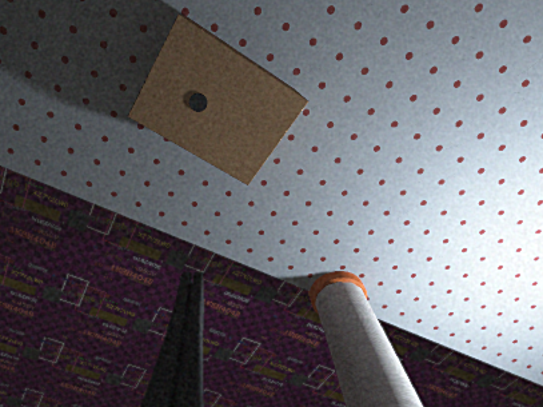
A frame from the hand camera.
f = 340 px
Query: How far does the coin at x=198, y=102 lie from the point of view of this shot in centimetres?
Result: About 33.6 centimeters.
Query: Which is farther from the spot the photo was taken from, point x=211, y=242 or point x=154, y=99?
Result: Point x=211, y=242.
Query: How much further from the camera does point x=420, y=319 appear to be than the box at x=231, y=96 in centimetres?
Result: About 31.2 centimeters.
Query: how far the coin at x=198, y=102 from the box at x=231, y=96
(in centimetres)
Result: About 3.5 centimeters.
Query: Which one is farther, camera-wise: point x=276, y=346 or point x=476, y=16?
Result: Point x=276, y=346.
